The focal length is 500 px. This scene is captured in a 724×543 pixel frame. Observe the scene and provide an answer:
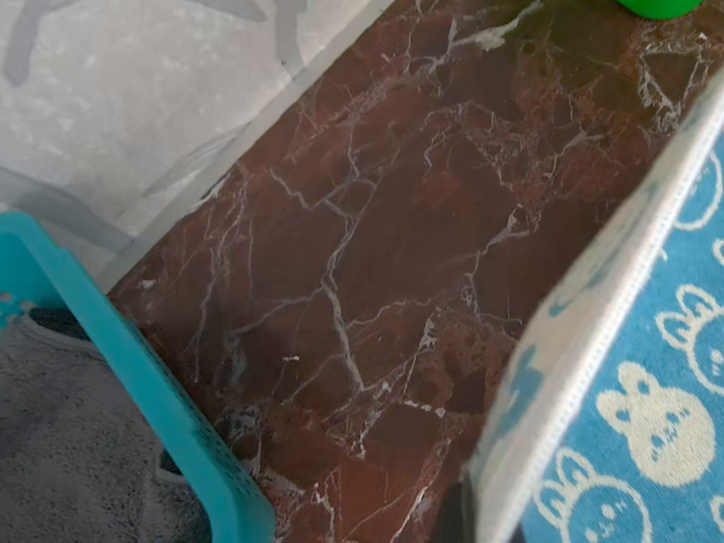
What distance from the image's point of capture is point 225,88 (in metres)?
0.45

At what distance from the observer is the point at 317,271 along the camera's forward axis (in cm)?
38.9

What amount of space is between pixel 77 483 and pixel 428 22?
39.2cm

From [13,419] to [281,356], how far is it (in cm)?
15.6

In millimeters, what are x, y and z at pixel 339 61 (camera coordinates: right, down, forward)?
(-16, -173, 444)

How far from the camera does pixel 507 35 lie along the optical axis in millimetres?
386

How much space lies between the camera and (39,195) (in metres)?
0.42

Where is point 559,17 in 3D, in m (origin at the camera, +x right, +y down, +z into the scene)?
(0.161, -0.195, 0.373)

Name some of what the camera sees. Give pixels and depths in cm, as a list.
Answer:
- teal basket (139, 376): 28.1 cm

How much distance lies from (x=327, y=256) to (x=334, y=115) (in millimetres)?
117

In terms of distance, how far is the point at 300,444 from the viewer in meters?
0.35

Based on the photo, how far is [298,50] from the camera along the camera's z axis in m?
0.47

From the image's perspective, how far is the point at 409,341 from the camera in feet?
1.13

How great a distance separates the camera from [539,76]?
364 mm

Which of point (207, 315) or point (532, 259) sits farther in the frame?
point (207, 315)

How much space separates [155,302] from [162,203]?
91 mm

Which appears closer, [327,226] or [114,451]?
[114,451]

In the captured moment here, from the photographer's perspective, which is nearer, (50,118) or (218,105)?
(50,118)
